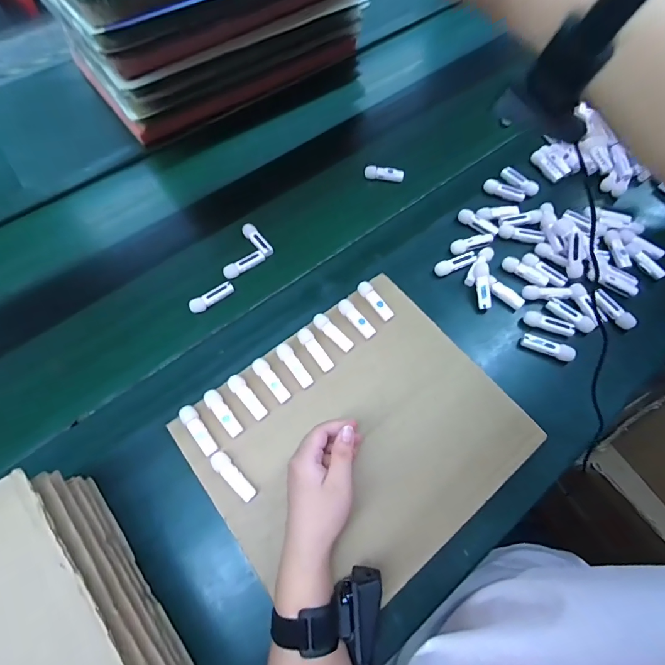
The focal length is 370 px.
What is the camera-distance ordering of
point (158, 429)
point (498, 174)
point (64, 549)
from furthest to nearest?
point (498, 174) > point (158, 429) > point (64, 549)

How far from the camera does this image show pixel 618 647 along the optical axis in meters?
0.201

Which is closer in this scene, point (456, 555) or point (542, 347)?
point (456, 555)

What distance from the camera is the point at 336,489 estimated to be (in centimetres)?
34.0

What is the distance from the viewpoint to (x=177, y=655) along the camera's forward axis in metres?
0.350

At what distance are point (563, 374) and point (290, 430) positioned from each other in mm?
362

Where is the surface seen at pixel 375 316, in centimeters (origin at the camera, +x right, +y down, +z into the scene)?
(5.8, -2.2, 50.3)

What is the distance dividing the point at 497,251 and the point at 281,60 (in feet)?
2.004

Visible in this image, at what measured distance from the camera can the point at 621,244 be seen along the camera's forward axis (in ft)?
1.817

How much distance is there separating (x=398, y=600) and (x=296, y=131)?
0.781 metres

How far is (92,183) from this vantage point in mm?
716

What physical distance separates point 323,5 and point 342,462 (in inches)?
34.02

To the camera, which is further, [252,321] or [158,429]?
[252,321]

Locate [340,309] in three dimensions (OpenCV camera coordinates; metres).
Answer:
(0.012, -0.031, 0.508)

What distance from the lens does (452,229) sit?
582mm

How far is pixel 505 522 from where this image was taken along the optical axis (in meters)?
0.407

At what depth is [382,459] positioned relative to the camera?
443 millimetres

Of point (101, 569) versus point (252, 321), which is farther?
point (252, 321)

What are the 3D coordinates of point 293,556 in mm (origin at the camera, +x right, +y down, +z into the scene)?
(-35, 200, 333)

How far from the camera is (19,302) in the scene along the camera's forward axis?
63.8 centimetres

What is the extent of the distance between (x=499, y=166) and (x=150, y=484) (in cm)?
68.9

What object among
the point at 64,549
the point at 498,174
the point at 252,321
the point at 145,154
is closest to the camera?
the point at 64,549

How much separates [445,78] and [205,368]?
684 mm
